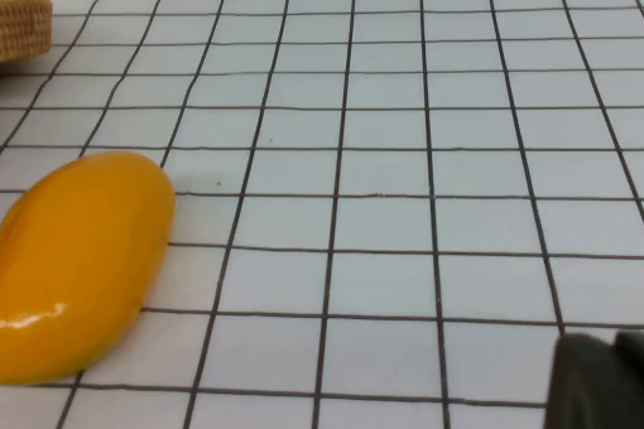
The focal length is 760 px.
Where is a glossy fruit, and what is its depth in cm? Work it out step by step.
Position in the image: (81, 241)
Opposite edges: (22, 383), (119, 152)
Apparent size = sqrt((119 - 22)^2 + (383 - 152)^2) = 251 px
Physical size: about 11.4 cm
Depth = focal length * physical size / apparent size = 760 * 11.4 / 251 = 34.5 cm
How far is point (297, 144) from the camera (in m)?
0.44
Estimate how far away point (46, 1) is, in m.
0.47
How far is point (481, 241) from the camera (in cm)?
37.0
